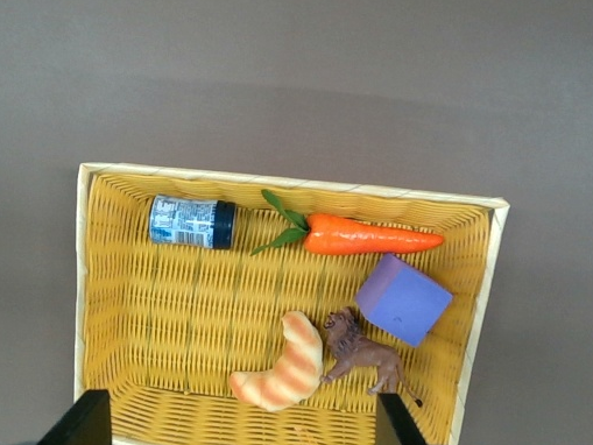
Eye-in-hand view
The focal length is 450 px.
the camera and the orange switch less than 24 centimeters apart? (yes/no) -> This photo doesn't show any orange switch.
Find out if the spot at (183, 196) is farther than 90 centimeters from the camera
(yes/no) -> no
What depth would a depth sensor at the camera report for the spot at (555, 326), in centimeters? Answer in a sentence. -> It's roughly 49.2 centimeters from the lens.
